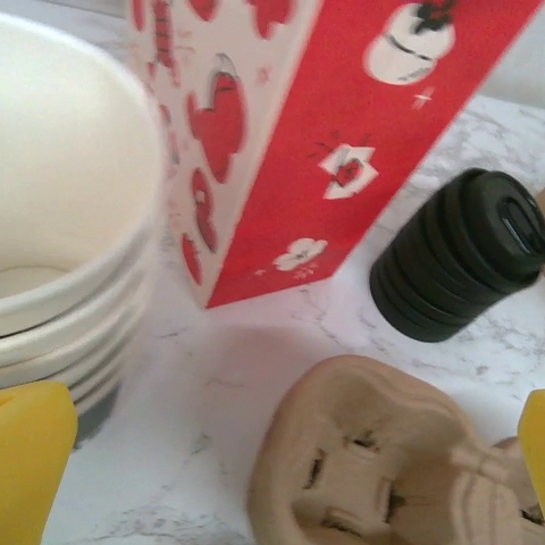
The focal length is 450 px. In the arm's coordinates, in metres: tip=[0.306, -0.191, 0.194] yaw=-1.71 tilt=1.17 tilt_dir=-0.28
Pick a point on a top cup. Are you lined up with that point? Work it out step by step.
Top cup: pixel (49, 150)
Where the gripper would land if lowered straight down: (187, 515)
Error right in the image ~ -0.078 m
Error up in the image ~ 0.080 m
Image right, in the arm's axes = (cos(yaw), sin(yaw)) = (cos(-1.71), sin(-1.71)) = (-0.139, -0.990)
Image up, in the arm's axes = (-sin(yaw), cos(yaw)) = (0.990, -0.139)
Move = error right * image right + error up * image up = -0.078 * (-0.139, -0.990) + 0.080 * (0.990, -0.139) = (0.090, 0.066) m
Target = tip + move = (0.306, -0.191) + (0.090, 0.066) = (0.396, -0.125) m
Distance to move = sqrt(0.090**2 + 0.066**2) = 0.112 m
Lined up (within 0.02 m)? 0.112 >= 0.02, so no
